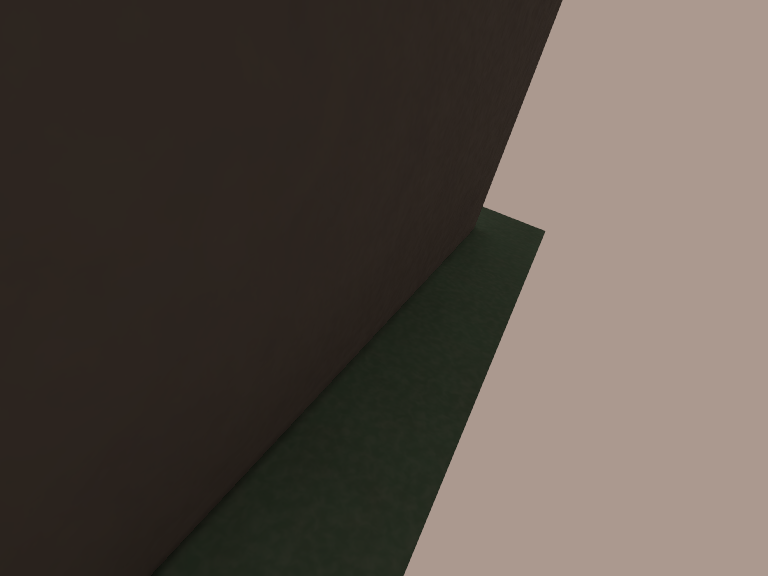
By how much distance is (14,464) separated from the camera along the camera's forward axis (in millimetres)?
719

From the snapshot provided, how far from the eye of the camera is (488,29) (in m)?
2.082

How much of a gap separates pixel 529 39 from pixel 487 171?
103.1 centimetres

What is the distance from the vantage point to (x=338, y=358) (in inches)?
83.75

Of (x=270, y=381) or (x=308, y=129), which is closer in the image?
(x=308, y=129)

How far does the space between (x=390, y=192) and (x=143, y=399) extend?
117.6 cm

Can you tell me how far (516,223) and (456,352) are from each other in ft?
9.416

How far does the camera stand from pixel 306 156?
112.1 cm

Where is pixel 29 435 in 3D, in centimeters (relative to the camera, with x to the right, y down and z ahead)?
(-56.1, 23.3, 72.2)

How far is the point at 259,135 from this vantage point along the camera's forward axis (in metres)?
0.924

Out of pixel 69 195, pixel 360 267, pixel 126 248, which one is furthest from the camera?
pixel 360 267

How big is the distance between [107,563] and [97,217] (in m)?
0.894

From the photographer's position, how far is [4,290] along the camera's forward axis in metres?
0.590

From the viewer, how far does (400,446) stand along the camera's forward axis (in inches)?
76.97

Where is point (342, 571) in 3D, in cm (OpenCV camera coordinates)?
(-13.3, 90.7, 145.9)

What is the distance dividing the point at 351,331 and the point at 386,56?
1217 millimetres

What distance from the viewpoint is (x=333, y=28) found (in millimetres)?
999

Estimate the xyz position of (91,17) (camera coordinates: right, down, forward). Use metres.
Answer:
(-0.351, -0.324, 0.547)

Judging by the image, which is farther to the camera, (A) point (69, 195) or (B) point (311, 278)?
(B) point (311, 278)

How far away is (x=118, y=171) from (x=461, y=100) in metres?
1.834

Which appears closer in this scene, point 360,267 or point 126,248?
point 126,248

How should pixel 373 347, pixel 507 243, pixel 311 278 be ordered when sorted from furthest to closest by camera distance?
pixel 507 243
pixel 373 347
pixel 311 278

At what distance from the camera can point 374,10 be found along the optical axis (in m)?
1.121
